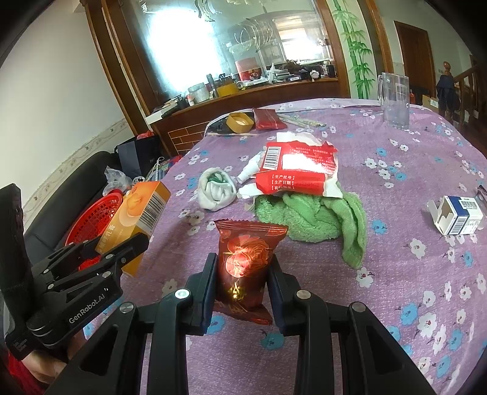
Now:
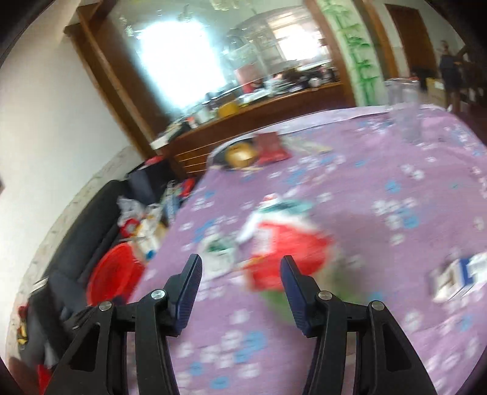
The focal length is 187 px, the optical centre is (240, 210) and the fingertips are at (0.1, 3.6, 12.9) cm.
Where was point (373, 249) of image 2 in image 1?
[366, 189]
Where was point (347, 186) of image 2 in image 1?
[339, 148]
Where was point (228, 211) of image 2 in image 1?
[224, 163]
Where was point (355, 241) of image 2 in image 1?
[348, 183]
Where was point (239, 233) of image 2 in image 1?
[236, 176]
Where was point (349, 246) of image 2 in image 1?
[344, 186]
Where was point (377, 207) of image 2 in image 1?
[367, 163]
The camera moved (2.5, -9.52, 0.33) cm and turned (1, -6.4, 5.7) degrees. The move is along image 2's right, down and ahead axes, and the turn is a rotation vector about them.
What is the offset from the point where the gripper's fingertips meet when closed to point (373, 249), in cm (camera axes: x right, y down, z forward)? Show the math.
Same point in image 1: (366, 189)
Lens distortion: too large to triangulate
Depth by eye ~ 19.4 cm
Right of the camera ~ 17.4 cm
Down from the camera ~ 5.1 cm
Offset = (right, down, depth) - fingertips = (17.4, 5.1, 19.4) - (0.1, 3.6, 12.9) = (17.3, 1.5, 6.5) cm
Between the fingers? no
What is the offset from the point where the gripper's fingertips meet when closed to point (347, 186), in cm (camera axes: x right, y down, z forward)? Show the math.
Same point in image 1: (339, 148)
Lens distortion: too large to triangulate
Depth by eye ~ 29.1 cm
Right of the camera ~ 19.1 cm
Down from the camera ~ -4.2 cm
Offset = (right, down, depth) - fingertips = (19.1, -4.2, 29.1) - (0.1, 3.6, 12.9) = (19.0, -7.8, 16.2) cm
Between the fingers? no
